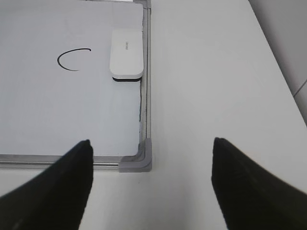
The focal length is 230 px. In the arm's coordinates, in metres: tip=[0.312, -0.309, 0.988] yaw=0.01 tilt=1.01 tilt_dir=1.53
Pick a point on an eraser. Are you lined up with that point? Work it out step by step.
Eraser: at (126, 53)
Where the gripper would land if lowered vertically: (136, 219)
Error right in the image ≈ -0.026 m
Error up in the image ≈ 0.289 m
Image right, in the arm's axes = (cos(yaw), sin(yaw)) = (cos(0.01), sin(0.01)) = (1.000, 0.010)
Image up, in the arm's axes = (-sin(yaw), cos(yaw)) = (-0.010, 1.000)
Move = error right * image right + error up * image up = -0.026 * (1.000, 0.010) + 0.289 * (-0.010, 1.000) = (-0.029, 0.289) m
New position = tip + move = (0.312, -0.309) + (-0.029, 0.289) = (0.283, -0.020) m
Distance to move = sqrt((-0.029)^2 + 0.289^2) = 0.290 m
Lined up (within 0.02 m)? 0.290 >= 0.02, so no
